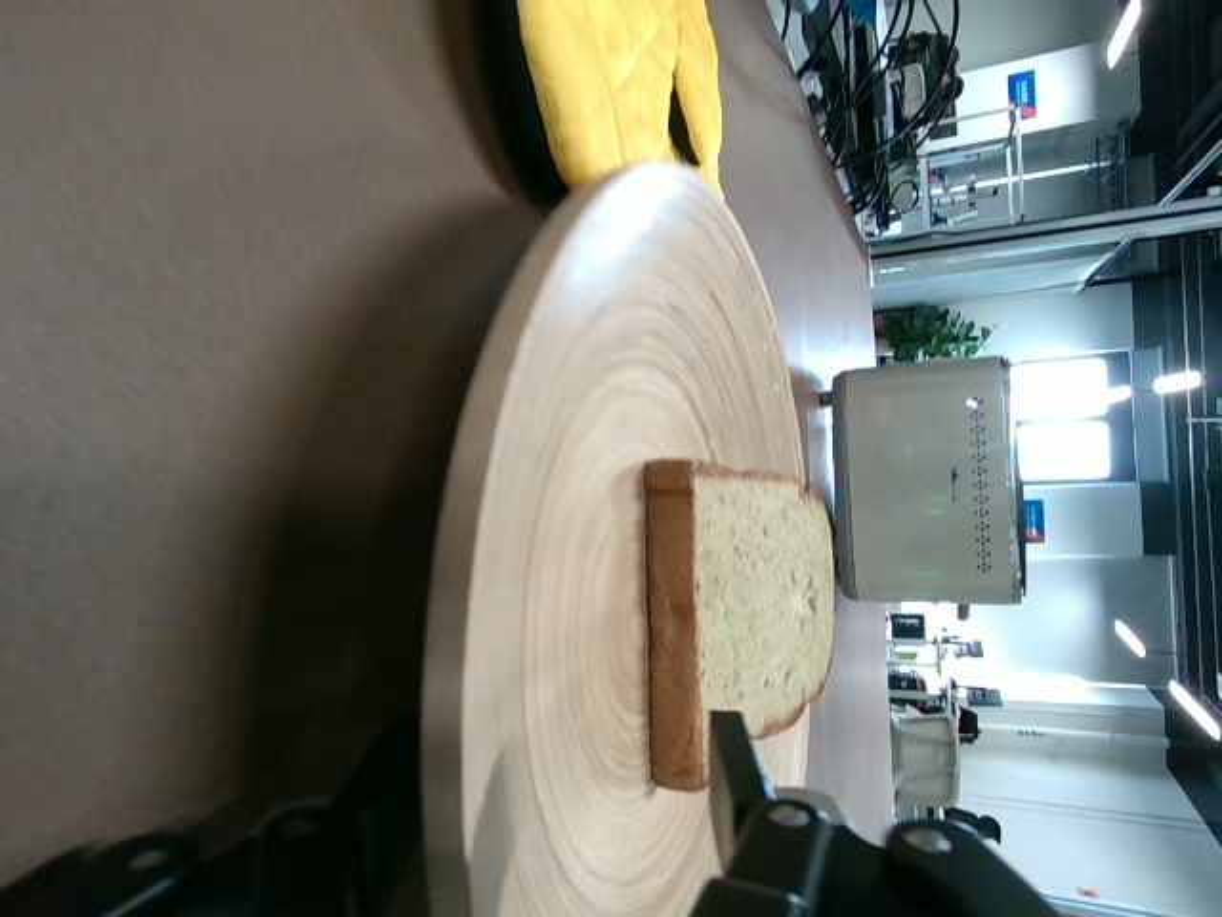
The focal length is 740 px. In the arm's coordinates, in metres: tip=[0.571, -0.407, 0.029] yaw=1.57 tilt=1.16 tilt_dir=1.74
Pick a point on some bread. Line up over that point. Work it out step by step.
Bread: pixel (755, 593)
Going straight down, the gripper lands at: (528, 741)
Gap right in the picture ≈ 0.155 m
Gap up in the picture ≈ 0.018 m
Picture right, in the arm's axes = (cos(yaw), sin(yaw)) = (cos(1.57), sin(1.57)) = (0.001, 1.000)
Picture up, in the arm's axes = (-sin(yaw), cos(yaw)) = (-1.000, 0.001)
Move = gap right · picture right + gap up · picture up = 0.155 · (0.001, 1.000) + 0.018 · (-1.000, 0.001) = (-0.018, 0.155) m
New position = tip + move = (0.571, -0.407) + (-0.018, 0.155) = (0.553, -0.252) m
Distance to move = √((-0.018)² + 0.155²) = 0.156 m
Lined up already (within 0.02 m)? 0.156 ≥ 0.02, so no
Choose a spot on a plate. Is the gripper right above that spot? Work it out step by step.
Plate: pixel (571, 478)
Going straight down, the gripper lands at: (528, 741)
Gap right in the picture ≈ 0.030 m
Gap up in the picture ≈ 0.062 m
Picture right, in the arm's axes = (cos(yaw), sin(yaw)) = (cos(1.57), sin(1.57)) = (0.001, 1.000)
Picture up, in the arm's axes = (-sin(yaw), cos(yaw)) = (-1.000, 0.001)
Move = gap right · picture right + gap up · picture up = 0.030 · (0.001, 1.000) + 0.062 · (-1.000, 0.001) = (-0.062, 0.030) m
New position = tip + move = (0.571, -0.407) + (-0.062, 0.030) = (0.509, -0.377) m
Distance to move = √((-0.062)² + 0.030²) = 0.069 m
Lined up (within 0.02 m)? 0.069 ≥ 0.02, so no
